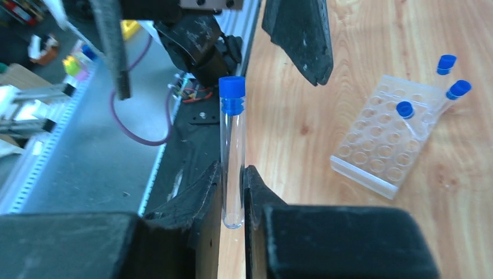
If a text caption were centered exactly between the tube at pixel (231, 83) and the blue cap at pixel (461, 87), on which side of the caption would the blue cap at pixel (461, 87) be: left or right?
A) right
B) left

A

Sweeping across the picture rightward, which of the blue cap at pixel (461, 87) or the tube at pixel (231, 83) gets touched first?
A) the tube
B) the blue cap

A

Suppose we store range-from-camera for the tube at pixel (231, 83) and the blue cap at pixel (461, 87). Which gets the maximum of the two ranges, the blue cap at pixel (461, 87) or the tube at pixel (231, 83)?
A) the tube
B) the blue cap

B

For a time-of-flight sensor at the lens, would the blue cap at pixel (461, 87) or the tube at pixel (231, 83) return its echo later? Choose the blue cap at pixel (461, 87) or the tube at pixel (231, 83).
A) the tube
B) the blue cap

B

